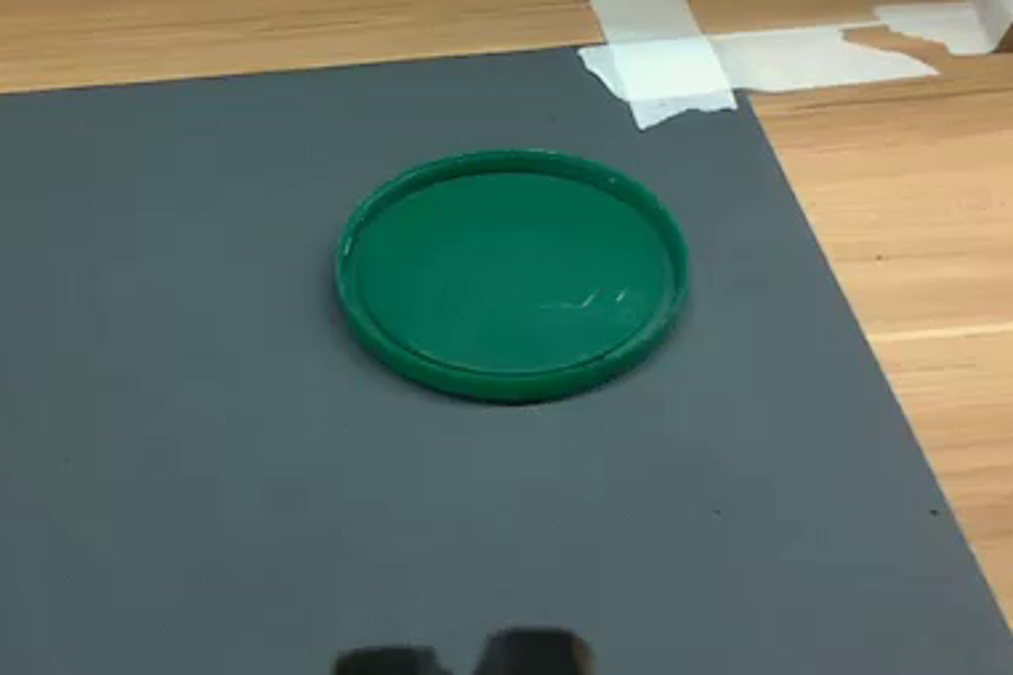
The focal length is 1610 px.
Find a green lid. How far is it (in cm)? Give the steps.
Location: (509, 277)
Endpoints: (336, 276), (687, 276)
Apparent size = 687 − 336 = 351 px
Real size ≈ 8.7 cm
Distance from the camera = focal length × real size ÷ apparent size = 1610 × 8.7 ÷ 351 = 39.9 cm
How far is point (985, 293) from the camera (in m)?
0.399
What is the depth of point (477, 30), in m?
0.507
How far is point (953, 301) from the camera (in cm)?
39.7
